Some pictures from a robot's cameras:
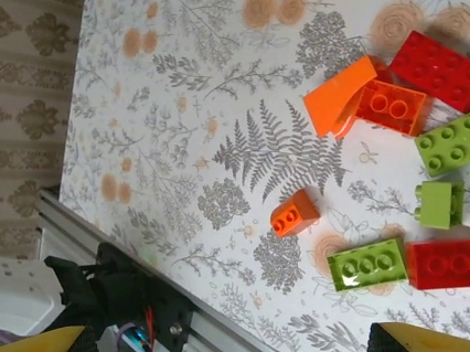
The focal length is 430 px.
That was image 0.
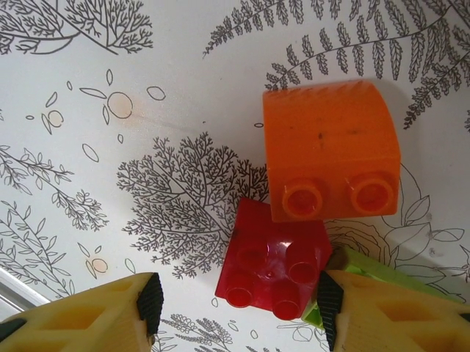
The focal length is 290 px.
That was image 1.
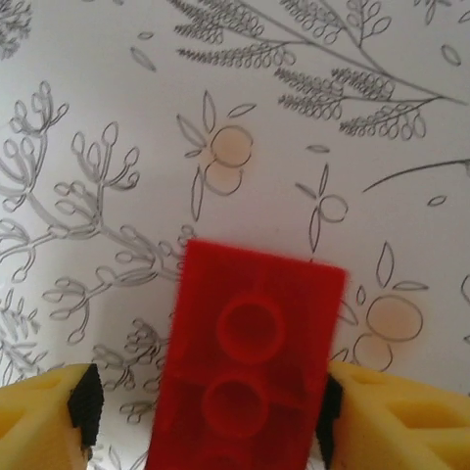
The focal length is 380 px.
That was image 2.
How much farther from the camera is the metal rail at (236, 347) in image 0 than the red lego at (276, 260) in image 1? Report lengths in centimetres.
36.5 centimetres.
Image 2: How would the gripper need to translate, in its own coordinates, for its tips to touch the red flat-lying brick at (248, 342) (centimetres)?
0.9 centimetres right, 1.7 centimetres up, 0.6 centimetres back.
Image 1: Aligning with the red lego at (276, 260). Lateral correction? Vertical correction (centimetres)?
1.1 centimetres right, 0.9 centimetres up.
